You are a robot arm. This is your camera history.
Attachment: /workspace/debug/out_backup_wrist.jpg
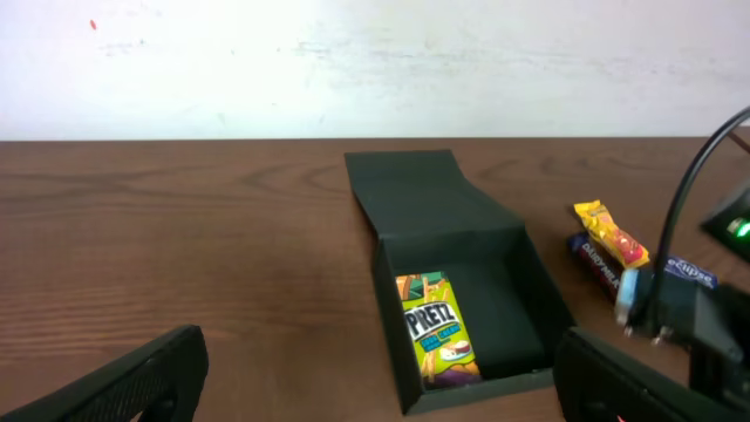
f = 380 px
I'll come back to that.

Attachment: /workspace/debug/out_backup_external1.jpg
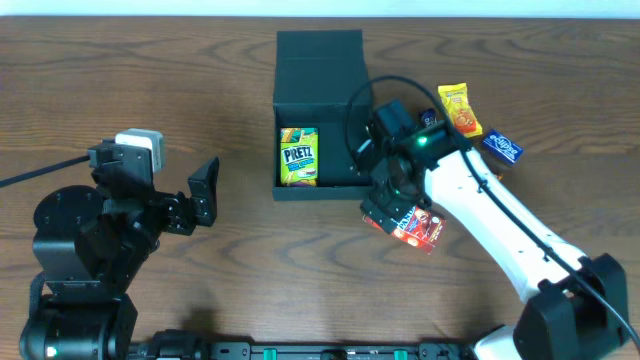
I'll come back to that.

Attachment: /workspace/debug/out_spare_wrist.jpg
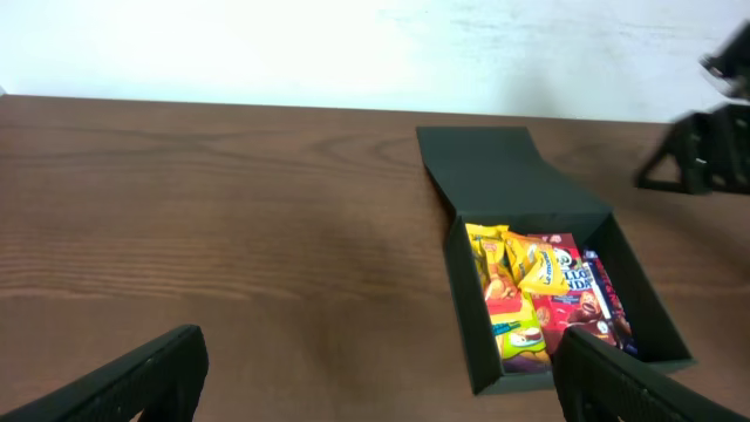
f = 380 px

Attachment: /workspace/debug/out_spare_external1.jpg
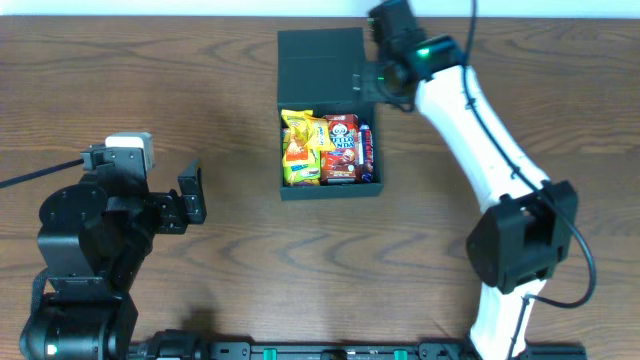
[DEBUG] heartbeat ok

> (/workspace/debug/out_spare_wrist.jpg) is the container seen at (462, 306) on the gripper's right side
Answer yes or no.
Yes
